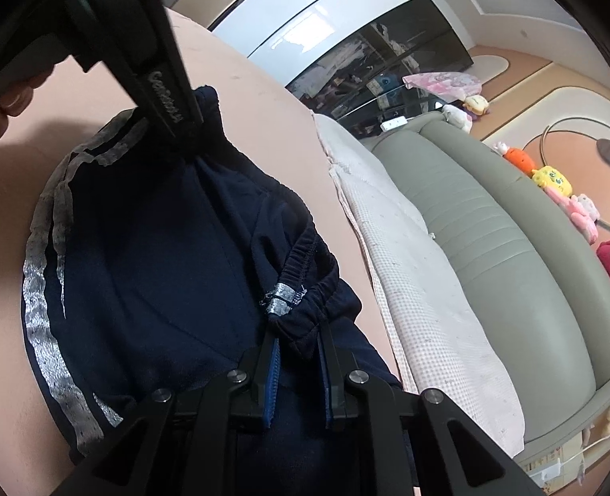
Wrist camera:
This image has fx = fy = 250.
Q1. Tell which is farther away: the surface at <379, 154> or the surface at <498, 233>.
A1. surface at <379, 154>

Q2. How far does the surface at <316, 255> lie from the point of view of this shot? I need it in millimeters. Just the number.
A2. 138

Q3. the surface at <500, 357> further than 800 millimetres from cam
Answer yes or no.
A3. No

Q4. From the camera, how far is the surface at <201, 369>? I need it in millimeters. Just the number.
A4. 82

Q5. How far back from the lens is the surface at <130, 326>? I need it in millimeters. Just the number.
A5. 77

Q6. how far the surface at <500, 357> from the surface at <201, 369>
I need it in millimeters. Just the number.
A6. 594

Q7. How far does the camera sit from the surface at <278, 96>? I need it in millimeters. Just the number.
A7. 648

